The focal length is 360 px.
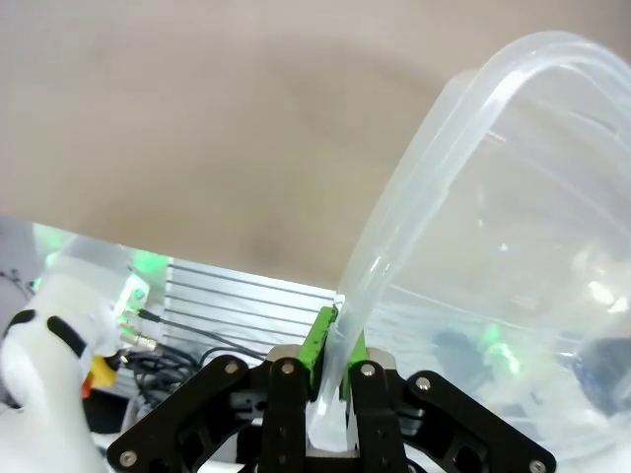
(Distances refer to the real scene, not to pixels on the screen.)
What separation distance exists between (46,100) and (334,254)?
329 mm

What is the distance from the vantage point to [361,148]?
0.308 meters

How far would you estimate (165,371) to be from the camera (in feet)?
1.940

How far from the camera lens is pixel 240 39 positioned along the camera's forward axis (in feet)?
0.832

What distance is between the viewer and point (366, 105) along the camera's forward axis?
0.290 metres

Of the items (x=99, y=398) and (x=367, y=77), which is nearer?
(x=367, y=77)

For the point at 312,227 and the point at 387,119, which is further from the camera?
the point at 312,227

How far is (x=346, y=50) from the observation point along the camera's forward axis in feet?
0.872

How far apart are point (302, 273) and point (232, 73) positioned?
0.206 meters

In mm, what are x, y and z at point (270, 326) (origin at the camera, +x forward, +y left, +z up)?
(584, 75, -142)

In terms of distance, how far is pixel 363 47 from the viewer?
266 mm

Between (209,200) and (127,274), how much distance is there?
251 mm

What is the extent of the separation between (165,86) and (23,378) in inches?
12.74

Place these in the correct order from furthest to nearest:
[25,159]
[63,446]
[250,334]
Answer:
[250,334] > [25,159] > [63,446]

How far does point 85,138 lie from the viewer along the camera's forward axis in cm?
27.5

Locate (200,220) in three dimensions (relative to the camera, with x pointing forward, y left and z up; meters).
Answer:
(0.329, 0.109, 0.020)

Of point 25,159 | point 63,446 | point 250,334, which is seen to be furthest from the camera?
point 250,334

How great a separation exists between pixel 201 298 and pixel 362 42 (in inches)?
17.04

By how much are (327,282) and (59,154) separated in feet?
1.007

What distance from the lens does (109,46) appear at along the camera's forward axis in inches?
9.42

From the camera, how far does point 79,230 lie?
31.8 cm

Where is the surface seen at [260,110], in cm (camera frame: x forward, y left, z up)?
(28.5, 4.6, 11.0)
